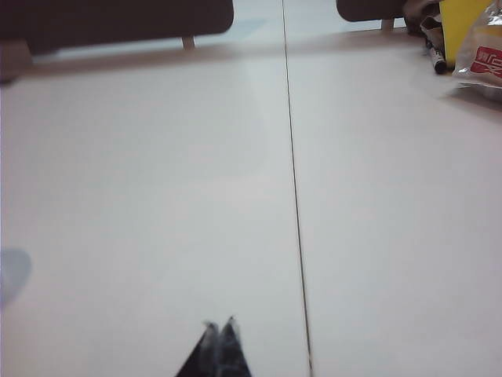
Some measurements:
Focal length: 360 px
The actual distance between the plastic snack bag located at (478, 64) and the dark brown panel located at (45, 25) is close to 77.4 cm.
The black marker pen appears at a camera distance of 51.6 cm.
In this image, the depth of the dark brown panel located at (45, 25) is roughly 72.5 cm.
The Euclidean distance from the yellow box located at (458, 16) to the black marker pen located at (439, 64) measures 6.9 cm.
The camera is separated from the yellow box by 50.8 cm.
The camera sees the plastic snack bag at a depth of 42.0 cm.
